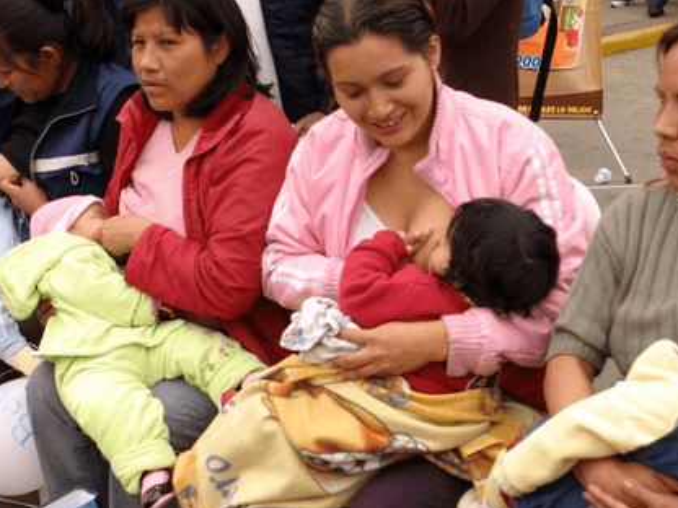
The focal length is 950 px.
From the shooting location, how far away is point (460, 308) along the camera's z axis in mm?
1969

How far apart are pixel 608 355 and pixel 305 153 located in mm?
844

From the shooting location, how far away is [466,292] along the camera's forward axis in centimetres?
191

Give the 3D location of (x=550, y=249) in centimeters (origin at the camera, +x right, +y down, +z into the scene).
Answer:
(40, -1, 184)

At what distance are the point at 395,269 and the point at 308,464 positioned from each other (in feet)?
1.47

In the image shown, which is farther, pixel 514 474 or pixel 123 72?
pixel 123 72

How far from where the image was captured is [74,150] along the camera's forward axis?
2.80 m

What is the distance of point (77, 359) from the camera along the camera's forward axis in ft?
7.60

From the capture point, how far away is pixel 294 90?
3.03 m

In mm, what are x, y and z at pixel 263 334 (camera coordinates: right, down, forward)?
(-197, 210, 2459)

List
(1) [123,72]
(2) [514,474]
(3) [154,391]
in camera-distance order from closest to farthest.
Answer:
(2) [514,474] < (3) [154,391] < (1) [123,72]

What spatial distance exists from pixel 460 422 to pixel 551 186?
1.72ft

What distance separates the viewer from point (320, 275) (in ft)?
6.92

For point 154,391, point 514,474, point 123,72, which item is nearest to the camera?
point 514,474

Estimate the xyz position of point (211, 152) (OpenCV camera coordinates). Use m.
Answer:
(-0.33, -0.26, 2.41)

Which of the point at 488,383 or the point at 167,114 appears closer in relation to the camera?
the point at 488,383

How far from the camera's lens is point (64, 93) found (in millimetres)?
2829

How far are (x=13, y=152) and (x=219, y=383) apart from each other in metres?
1.10

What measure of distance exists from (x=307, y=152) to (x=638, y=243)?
0.82 meters

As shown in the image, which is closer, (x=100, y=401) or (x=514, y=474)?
(x=514, y=474)

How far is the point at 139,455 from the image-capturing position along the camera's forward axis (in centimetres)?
214

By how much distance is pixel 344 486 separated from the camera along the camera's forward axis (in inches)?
76.0

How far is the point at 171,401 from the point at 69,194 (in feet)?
2.88
